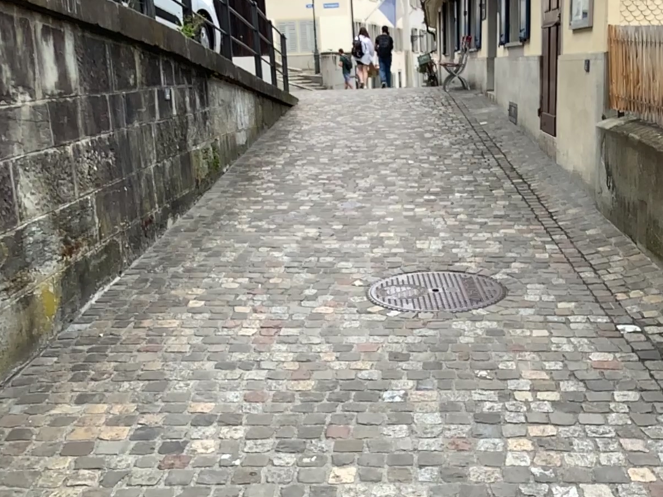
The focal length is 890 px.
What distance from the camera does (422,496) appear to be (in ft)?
8.72

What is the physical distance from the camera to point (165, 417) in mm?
3261

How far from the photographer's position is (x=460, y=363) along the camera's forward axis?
3.62 m

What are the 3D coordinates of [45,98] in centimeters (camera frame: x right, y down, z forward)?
(-128, -67, 412)

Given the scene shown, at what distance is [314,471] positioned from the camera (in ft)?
9.29

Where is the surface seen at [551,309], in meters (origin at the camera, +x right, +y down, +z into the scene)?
(1.06, 0.29, 4.22)

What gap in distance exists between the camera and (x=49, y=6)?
410 centimetres

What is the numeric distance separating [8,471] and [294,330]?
4.85 ft

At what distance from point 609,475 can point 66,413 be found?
6.40 feet

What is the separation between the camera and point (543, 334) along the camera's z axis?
12.8 feet

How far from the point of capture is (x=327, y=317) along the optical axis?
4.22 metres

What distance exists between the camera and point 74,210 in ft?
14.6

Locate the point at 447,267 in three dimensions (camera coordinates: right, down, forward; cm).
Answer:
(65, 11, 496)

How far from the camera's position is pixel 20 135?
3829 mm
